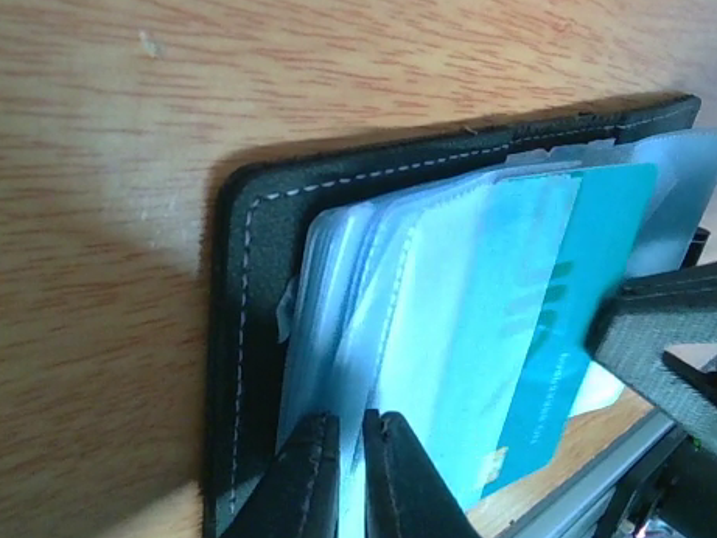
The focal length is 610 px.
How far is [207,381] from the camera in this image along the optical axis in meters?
0.083

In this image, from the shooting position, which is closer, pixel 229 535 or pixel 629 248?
pixel 229 535

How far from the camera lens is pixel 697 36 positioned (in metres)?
0.155

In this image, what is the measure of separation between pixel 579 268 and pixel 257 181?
8.5 cm

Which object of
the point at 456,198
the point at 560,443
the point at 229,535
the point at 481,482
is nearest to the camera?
the point at 229,535

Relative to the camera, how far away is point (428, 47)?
0.085 meters

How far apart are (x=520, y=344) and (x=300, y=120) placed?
0.077 m

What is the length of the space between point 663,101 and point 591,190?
0.175ft

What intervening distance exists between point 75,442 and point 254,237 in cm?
3.2

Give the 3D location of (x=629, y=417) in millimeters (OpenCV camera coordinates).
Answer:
(143, 78, 328)

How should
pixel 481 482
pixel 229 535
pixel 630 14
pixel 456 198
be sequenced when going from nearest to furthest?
pixel 229 535
pixel 456 198
pixel 630 14
pixel 481 482

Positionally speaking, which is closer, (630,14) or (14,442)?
(14,442)

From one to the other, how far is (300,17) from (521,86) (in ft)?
0.175

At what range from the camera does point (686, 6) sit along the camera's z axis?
14.2 cm

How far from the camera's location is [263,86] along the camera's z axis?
0.224ft

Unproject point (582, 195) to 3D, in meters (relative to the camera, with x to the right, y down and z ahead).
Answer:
(0.044, -0.014, 0.118)

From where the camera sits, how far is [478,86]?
97mm

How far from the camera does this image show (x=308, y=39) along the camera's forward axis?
0.070 metres

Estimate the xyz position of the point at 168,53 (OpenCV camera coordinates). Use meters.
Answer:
(-0.019, -0.021, 0.059)

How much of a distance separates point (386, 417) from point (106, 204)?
50 millimetres

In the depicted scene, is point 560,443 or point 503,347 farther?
point 560,443

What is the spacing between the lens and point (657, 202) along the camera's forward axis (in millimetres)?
149

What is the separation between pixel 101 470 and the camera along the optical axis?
78 millimetres
